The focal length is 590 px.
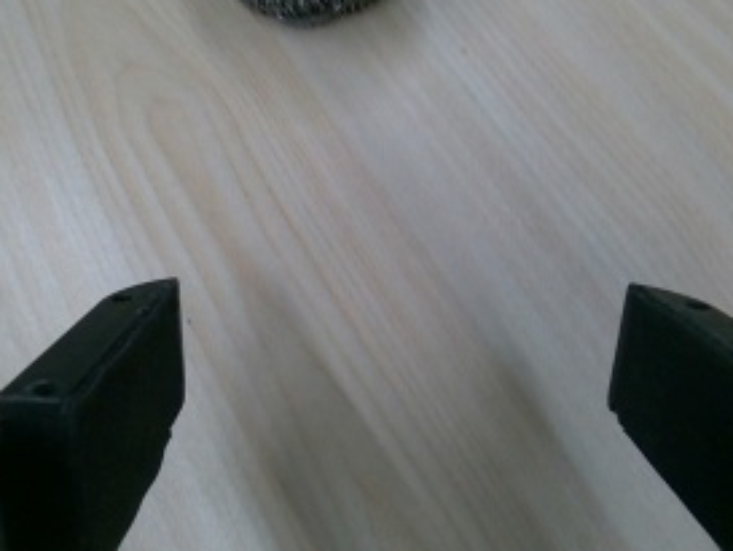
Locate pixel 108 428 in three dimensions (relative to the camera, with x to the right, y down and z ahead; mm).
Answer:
(-31, 18, 68)

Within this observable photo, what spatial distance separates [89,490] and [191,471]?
6.6cm

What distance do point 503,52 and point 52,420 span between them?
13.1 cm

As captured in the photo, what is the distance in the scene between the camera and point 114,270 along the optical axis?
0.136 metres

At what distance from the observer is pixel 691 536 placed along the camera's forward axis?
0.124 metres

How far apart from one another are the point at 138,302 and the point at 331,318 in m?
0.056

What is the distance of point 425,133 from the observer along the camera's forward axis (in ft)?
0.468

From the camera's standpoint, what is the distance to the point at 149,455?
0.259 ft

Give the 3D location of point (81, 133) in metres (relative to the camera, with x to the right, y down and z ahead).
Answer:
(-0.072, -0.036, 0.143)

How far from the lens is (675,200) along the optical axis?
13.9cm

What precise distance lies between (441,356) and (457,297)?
0.014 metres

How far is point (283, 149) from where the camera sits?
0.142m

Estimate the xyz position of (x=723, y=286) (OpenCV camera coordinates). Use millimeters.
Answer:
(80, 2, 135)

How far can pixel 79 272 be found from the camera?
136 millimetres

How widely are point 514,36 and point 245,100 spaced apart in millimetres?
70

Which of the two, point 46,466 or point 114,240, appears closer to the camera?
point 46,466

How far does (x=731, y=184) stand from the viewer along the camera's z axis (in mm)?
140

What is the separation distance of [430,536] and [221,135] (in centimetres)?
10.4

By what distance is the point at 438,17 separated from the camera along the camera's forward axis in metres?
0.150

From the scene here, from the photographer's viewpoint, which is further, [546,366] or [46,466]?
[546,366]
